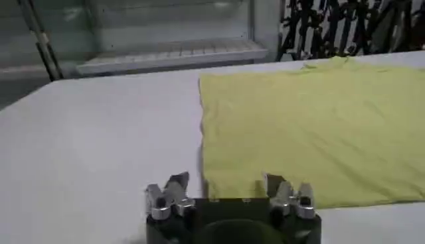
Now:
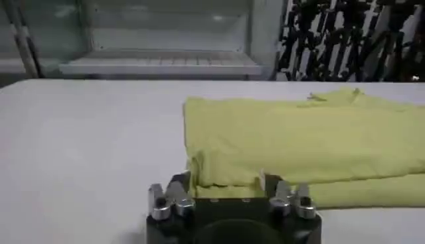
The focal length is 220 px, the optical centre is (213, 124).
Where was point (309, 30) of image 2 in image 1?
[312, 8]
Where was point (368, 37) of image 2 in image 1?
[375, 9]
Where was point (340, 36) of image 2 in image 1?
[345, 11]
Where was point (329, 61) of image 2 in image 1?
[334, 38]
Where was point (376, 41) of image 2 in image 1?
[383, 12]
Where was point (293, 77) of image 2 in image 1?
[298, 57]
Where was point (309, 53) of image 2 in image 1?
[312, 31]
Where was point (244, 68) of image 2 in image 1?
[249, 53]
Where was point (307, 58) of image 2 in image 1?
[311, 37]
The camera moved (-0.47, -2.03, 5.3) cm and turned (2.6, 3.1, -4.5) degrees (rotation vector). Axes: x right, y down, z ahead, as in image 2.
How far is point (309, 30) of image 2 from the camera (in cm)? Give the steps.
In image 1: (312, 8)
Lens distortion: small
Corrected for the turn = (312, 8) rotated by (-2.6, -3.1, 4.5) degrees = (304, 30)
Disparity in x = 304 - 309 = -5 px, too small to triangulate
Depth ≈ 107.9 cm
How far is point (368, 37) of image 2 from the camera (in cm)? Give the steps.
In image 1: (375, 9)
Lens distortion: small
Corrected for the turn = (375, 9) rotated by (-2.6, -3.1, 4.5) degrees = (362, 37)
Disparity in x = 362 - 368 = -6 px, too small to triangulate
Depth ≈ 132.6 cm
